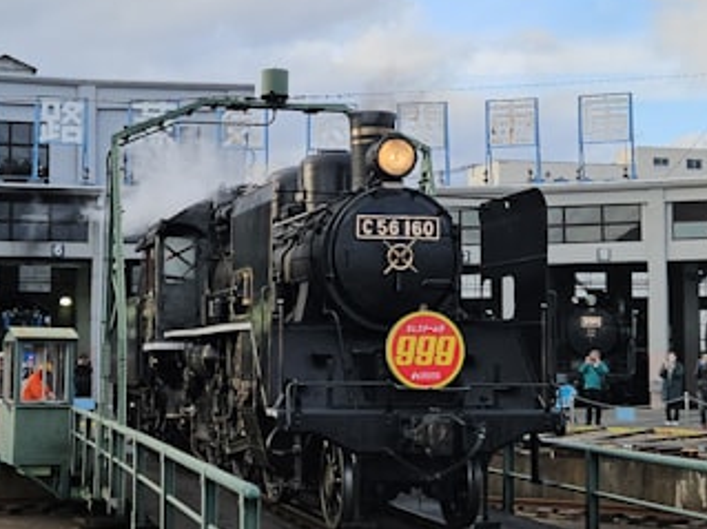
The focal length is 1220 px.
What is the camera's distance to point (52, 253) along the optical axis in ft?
103

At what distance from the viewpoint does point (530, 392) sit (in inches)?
466

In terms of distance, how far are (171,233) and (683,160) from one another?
2363 inches

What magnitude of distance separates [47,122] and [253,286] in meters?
20.9

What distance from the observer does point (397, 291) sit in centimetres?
1147

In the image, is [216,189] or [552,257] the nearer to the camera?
[216,189]

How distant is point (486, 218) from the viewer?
44.1 feet

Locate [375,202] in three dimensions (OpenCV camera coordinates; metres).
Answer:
(0.20, -0.58, 11.59)

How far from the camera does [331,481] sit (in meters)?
11.7

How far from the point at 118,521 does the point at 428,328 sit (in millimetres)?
5683

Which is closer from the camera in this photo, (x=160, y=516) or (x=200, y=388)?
(x=160, y=516)

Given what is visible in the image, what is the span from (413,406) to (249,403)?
1.84m

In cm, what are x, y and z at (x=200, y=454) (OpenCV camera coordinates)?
(-191, 237, 1510)

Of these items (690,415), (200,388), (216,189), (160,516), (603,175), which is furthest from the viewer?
(603,175)

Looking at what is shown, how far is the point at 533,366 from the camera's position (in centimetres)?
1207

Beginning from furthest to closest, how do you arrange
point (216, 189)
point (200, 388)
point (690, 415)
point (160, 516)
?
1. point (690, 415)
2. point (216, 189)
3. point (200, 388)
4. point (160, 516)

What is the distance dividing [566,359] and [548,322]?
70.1 feet

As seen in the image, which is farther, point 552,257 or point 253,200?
point 552,257

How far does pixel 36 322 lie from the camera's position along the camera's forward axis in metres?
31.6

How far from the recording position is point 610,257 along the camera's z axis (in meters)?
32.2

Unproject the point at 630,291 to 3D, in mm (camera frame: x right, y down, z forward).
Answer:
(8127, 793, 36641)

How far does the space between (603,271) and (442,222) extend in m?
24.6

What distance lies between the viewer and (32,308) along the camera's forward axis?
33.2 meters
